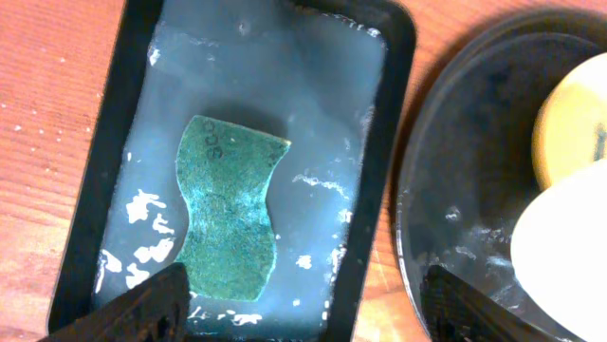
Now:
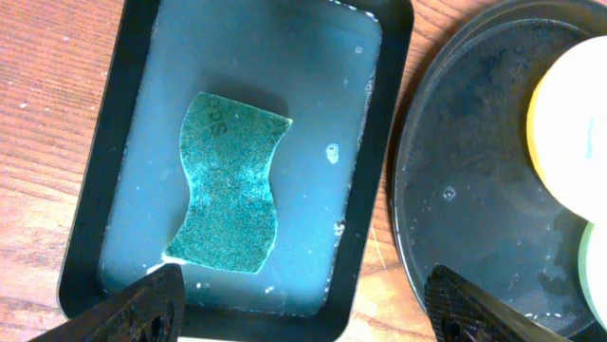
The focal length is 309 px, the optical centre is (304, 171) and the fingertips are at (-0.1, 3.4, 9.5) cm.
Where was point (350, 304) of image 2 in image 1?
[351, 328]
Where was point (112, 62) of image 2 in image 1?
[107, 83]
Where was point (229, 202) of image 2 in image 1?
[226, 228]
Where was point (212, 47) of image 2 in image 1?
[210, 68]
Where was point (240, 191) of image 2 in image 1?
[236, 216]
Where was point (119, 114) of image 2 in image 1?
[112, 138]
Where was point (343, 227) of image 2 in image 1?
[344, 251]
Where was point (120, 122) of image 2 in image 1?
[114, 146]
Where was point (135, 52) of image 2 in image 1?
[130, 72]
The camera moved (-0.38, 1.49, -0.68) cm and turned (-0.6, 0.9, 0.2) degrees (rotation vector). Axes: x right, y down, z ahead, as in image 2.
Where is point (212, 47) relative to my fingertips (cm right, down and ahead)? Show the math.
Match in image 1: (210, 68)
Lens distortion: small
With the camera's turn undone = (210, 68) rotated by (0.6, -0.9, -0.2) degrees = (204, 64)
Shift in y = 64 − 47 = 17 px
Pixels from centre = 64 − 171 = -107 px
Depth = (focal length × move down − pixels from centre × move ahead) ÷ shift = (309 × 1.49 − (-107) × (-0.68)) ÷ 17 = (460.41 − 72.76) ÷ 17 = 387.65 ÷ 17 = 22.8 cm
Right of the camera = (x − centre x) × depth ÷ focal length = (212 − 304) × 22.8 ÷ 309 = -6.8 cm
Down from the camera = (y − centre y) × depth ÷ focal length = (47 − 171) × 22.8 ÷ 309 = -9.1 cm
Offset = (right, down, depth) − fingertips = (-6.8, -9.1, 22.8) − (-0.1, 3.4, 9.5) = (-6.7, -12.5, 13.3) cm
Between the fingers? no
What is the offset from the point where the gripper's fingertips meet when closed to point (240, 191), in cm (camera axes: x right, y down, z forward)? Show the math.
Match in image 1: (236, 216)
Lens distortion: small
With the camera's turn undone = (236, 216) rotated by (0.6, -0.9, -0.2) degrees = (231, 213)
Shift in y = 213 − 191 = 22 px
Pixels from centre = 213 − 171 = 42 px
Depth = (focal length × move down − pixels from centre × move ahead) ÷ shift = (309 × 1.49 − 42 × (-0.68)) ÷ 22 = (460.41 − (-28.56)) ÷ 22 = 488.97 ÷ 22 = 22.2 cm
Right of the camera = (x − centre x) × depth ÷ focal length = (240 − 304) × 22.2 ÷ 309 = -4.6 cm
Down from the camera = (y − centre y) × depth ÷ focal length = (191 − 171) × 22.2 ÷ 309 = 1.4 cm
Offset = (right, down, depth) − fingertips = (-4.6, 1.4, 22.2) − (-0.1, 3.4, 9.5) = (-4.5, -2.0, 12.7) cm
Between the fingers? no
